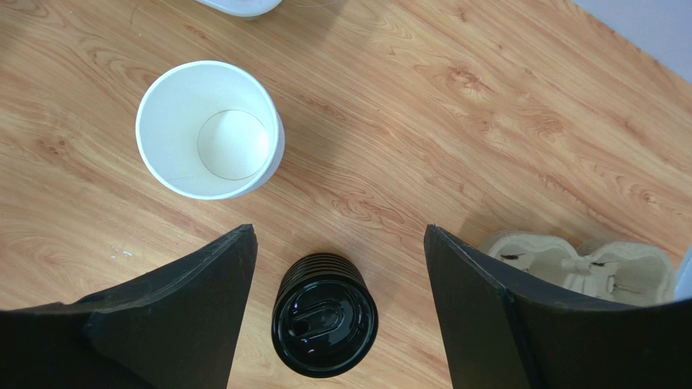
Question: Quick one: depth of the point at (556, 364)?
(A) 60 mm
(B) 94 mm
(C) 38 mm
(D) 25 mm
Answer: A

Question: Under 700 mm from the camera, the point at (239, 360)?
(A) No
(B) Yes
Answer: B

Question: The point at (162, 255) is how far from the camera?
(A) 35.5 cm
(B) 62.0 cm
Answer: A

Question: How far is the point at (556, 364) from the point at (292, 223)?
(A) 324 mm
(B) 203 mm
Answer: A

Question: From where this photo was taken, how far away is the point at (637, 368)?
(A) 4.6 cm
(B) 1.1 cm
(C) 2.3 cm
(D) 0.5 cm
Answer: A

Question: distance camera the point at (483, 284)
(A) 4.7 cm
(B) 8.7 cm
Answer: B

